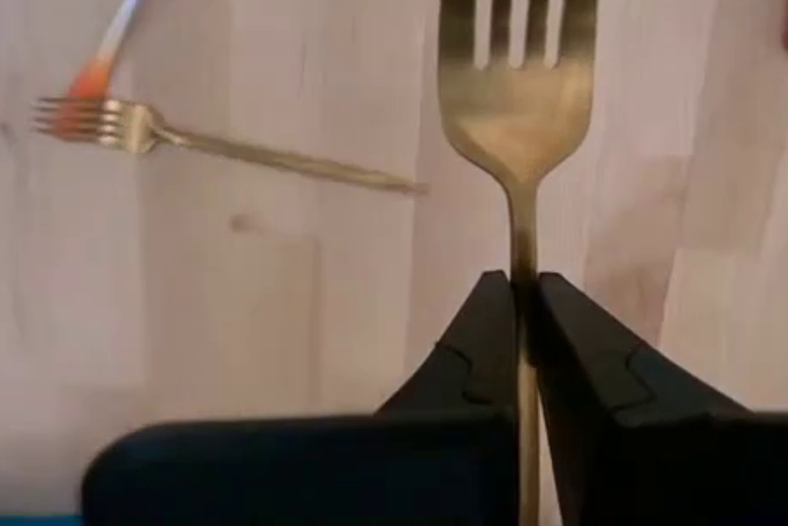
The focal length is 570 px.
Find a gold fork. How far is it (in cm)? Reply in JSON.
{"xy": [118, 124], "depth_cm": 27.8}
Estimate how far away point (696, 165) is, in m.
0.291
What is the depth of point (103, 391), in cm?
31.3
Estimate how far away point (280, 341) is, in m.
0.308
